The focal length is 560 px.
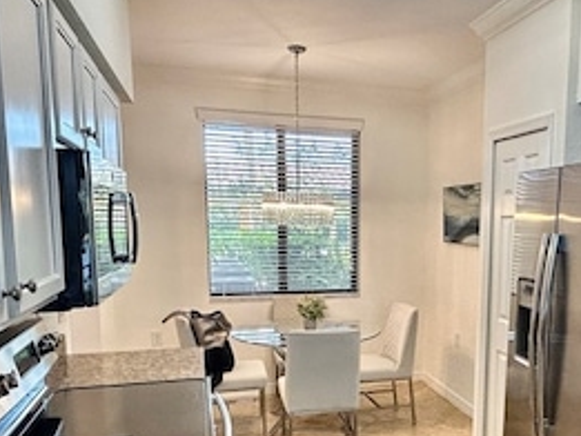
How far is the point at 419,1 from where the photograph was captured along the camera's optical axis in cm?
322

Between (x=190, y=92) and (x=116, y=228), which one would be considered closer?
(x=116, y=228)

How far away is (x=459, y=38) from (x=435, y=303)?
248 centimetres

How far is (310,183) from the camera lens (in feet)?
17.6

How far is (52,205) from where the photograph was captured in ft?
5.56

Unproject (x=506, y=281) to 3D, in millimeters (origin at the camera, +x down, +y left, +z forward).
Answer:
(365, -1263, 3024)

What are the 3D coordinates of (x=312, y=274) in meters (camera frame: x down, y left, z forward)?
(0.55, -0.26, 5.25)

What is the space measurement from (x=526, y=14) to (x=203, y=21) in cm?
198

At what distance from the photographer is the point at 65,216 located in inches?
72.2

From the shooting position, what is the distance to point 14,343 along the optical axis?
5.80 ft

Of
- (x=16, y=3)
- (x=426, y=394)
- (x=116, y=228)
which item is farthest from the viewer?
(x=426, y=394)

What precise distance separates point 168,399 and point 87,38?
4.41 ft

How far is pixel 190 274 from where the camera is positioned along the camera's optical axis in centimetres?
512

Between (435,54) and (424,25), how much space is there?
631 millimetres

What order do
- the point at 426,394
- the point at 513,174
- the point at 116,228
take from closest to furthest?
the point at 116,228
the point at 513,174
the point at 426,394

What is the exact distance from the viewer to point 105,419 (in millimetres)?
1921

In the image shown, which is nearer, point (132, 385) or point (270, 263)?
point (132, 385)

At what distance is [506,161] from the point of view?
3.17 meters

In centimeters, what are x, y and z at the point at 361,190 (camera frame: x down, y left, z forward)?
(-24, -73, 532)

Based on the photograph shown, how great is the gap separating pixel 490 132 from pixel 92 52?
82.2 inches

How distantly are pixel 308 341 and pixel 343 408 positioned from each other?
534mm

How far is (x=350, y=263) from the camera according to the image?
5.30 meters
